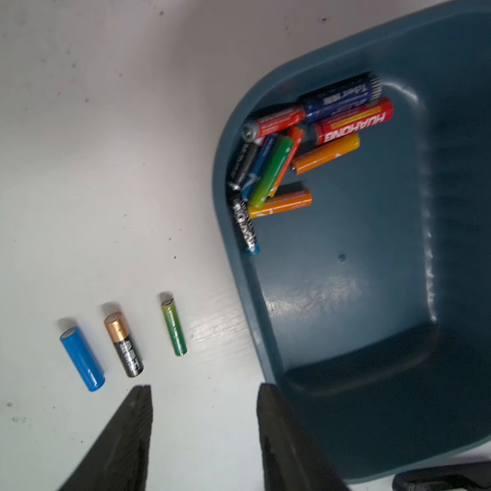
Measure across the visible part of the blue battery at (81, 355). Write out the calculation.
Real span ≈ 5.0 cm
Opposite edges: (67, 330), (99, 388)
Span in the image = √((99 - 67)² + (388 - 330)²) = 66 px
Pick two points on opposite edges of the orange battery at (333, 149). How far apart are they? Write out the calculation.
Real span ≈ 4.4 cm
Opposite edges: (294, 168), (359, 138)
Span in the image = √((359 - 294)² + (168 - 138)²) = 72 px
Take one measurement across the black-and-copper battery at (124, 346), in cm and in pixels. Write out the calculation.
Real span ≈ 5.0 cm
Opposite edges: (111, 313), (137, 375)
Span in the image = √((137 - 111)² + (375 - 313)²) = 67 px
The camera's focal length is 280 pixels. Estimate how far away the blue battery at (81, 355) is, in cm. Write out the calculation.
Depth = focal length · real span / span in the image = 280 · 5.0 / 66 = 21.2 cm
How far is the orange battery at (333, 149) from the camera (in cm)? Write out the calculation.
Depth = focal length · real span / span in the image = 280 · 4.4 / 72 = 17.1 cm
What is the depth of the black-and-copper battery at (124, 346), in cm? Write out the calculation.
Depth = focal length · real span / span in the image = 280 · 5.0 / 67 = 20.9 cm
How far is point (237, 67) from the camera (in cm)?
17.0
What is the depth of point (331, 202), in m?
0.194
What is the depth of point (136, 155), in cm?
17.9
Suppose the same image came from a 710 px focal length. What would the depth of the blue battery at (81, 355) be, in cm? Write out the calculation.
Depth = focal length · real span / span in the image = 710 · 5.0 / 66 = 53.8 cm
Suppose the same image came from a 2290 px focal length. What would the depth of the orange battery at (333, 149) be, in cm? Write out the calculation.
Depth = focal length · real span / span in the image = 2290 · 4.4 / 72 = 139.9 cm
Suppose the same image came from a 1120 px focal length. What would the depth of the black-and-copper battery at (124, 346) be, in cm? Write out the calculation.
Depth = focal length · real span / span in the image = 1120 · 5.0 / 67 = 83.6 cm
